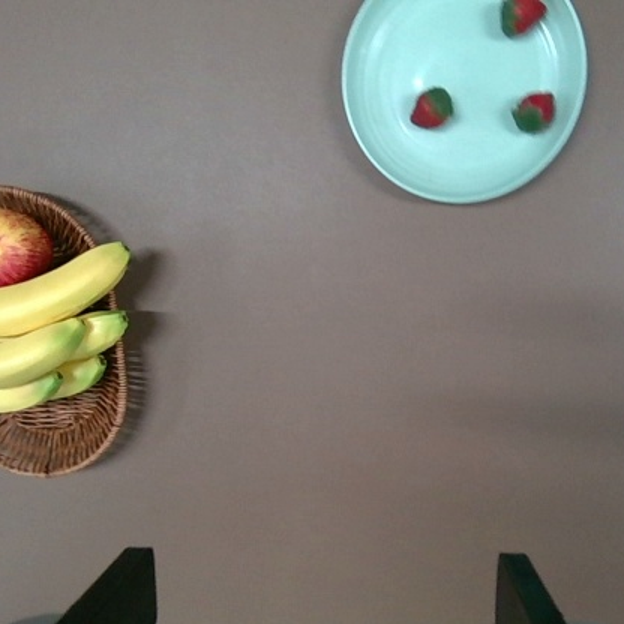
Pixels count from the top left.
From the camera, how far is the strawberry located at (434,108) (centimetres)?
47.5 cm
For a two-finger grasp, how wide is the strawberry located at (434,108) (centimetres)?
3.1 cm
